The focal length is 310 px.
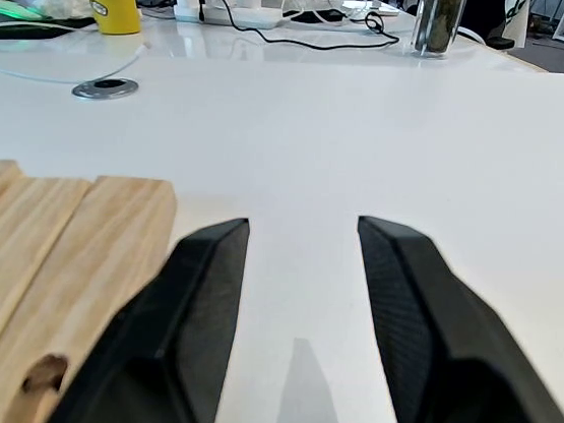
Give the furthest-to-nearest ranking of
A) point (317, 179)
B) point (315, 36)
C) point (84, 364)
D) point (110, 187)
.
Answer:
point (315, 36)
point (317, 179)
point (110, 187)
point (84, 364)

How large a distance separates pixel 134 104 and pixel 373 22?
608 millimetres

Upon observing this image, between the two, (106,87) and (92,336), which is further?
(106,87)

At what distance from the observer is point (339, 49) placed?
51.2 cm

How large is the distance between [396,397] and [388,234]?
0.121 ft

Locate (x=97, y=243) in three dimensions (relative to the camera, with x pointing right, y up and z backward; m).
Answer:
(-0.070, -0.012, -0.120)

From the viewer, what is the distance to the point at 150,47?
472mm

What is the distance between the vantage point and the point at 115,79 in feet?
1.082

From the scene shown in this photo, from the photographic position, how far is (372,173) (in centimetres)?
20.8

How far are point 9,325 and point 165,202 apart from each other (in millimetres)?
68

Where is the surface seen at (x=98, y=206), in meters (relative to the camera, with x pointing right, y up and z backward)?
(-0.080, 0.002, -0.137)

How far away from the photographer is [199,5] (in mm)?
673

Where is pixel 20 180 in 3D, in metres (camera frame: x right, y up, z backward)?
(-0.123, 0.015, -0.150)

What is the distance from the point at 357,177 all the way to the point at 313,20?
0.652 m

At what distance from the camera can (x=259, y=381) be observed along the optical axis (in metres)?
0.100

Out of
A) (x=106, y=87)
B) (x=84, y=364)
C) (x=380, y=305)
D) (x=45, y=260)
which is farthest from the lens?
(x=106, y=87)

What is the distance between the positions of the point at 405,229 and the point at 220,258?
0.156 feet

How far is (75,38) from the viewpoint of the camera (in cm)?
51.2

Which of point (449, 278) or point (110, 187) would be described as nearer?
point (449, 278)

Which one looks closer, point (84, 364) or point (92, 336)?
point (84, 364)

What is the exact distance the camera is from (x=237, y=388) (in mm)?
98

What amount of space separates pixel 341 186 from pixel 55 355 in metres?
0.157

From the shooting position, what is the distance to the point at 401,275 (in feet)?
0.210
